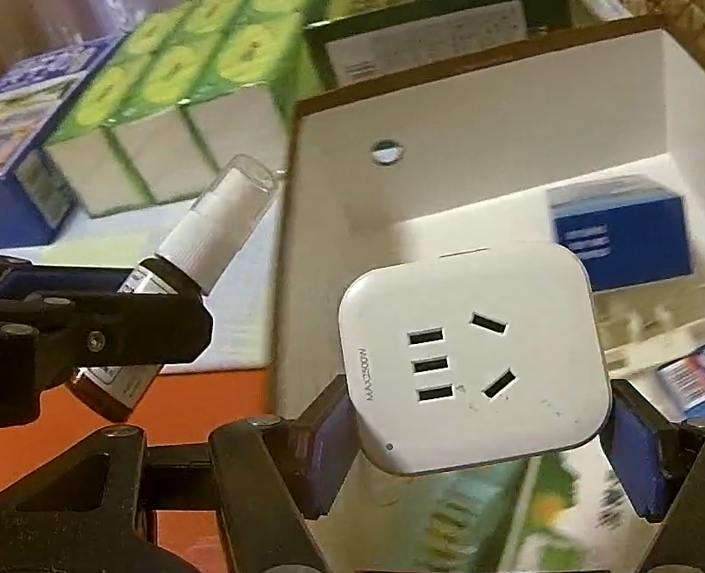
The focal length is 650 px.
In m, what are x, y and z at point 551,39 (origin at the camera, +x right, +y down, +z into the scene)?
(0.119, -0.152, 0.371)

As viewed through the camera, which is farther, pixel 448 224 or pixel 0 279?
pixel 448 224

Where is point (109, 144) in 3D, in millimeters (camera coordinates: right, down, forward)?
(-224, -122, 557)

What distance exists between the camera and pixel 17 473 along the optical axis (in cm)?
43.3

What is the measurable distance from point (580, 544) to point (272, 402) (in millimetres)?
139

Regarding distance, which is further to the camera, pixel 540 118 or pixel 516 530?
pixel 540 118

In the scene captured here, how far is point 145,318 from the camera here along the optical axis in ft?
0.492

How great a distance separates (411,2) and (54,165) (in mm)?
405

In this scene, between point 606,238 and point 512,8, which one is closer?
point 606,238

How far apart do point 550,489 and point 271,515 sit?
0.228 meters

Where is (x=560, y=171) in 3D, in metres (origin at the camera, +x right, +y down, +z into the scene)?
(0.145, -0.081, 0.441)

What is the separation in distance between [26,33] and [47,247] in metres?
1.466

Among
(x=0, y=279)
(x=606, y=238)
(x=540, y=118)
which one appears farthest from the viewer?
(x=540, y=118)

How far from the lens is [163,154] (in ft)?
1.832

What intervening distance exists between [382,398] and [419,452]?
0.49 inches

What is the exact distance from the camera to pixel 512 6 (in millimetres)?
440

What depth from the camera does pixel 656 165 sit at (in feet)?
1.395

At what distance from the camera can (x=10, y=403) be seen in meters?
0.103

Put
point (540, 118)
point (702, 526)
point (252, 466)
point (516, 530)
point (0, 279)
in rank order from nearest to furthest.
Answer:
point (702, 526)
point (252, 466)
point (0, 279)
point (516, 530)
point (540, 118)

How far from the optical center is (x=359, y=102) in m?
0.402

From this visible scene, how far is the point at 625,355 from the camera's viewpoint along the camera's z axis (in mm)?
301

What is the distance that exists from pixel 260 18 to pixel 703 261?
45.6cm

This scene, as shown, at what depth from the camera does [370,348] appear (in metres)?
0.127
